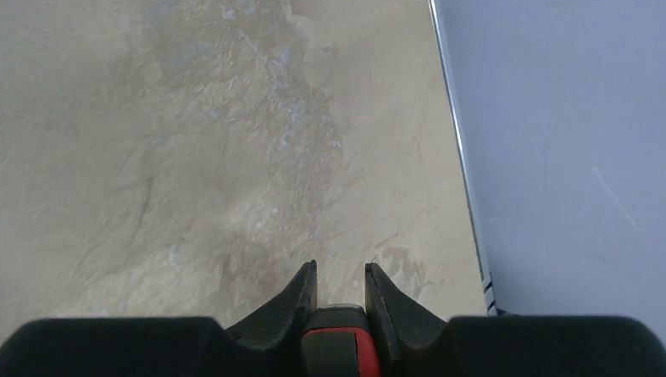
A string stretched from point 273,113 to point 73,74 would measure 8.4 centimetres.
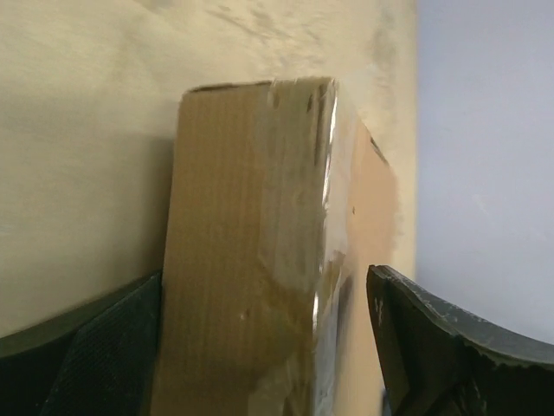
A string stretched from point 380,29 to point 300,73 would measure 19.7 centimetres.
